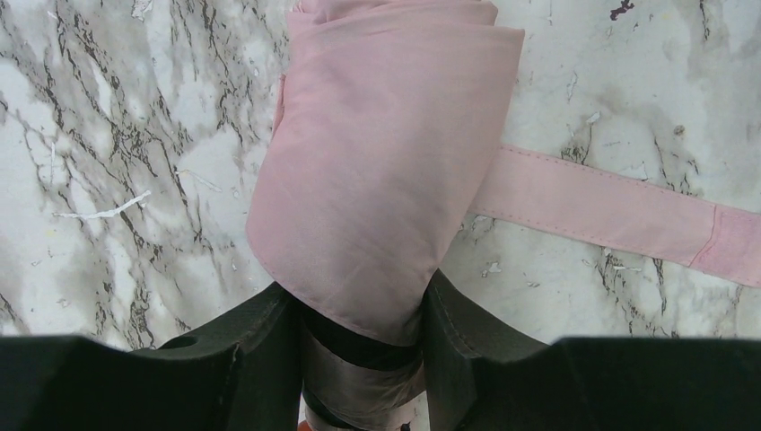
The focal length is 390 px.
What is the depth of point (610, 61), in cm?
15.1
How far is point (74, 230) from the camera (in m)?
0.16
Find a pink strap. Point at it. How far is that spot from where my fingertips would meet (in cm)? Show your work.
Where the fingertips would meet: at (365, 269), depth ≈ 14.9 cm
Pink strap: at (580, 202), depth ≈ 16.1 cm
Ahead = object depth - fingertip depth = 16.1 - 14.9 = 1.2 cm
Right of the fingertips ≈ 8.9 cm
Down from the fingertips ≈ -2.6 cm
Total distance = √(ahead² + right² + down²) = √(1.2² + 8.9² + (-2.6)²) = 9.3 cm
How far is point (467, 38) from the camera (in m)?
0.09
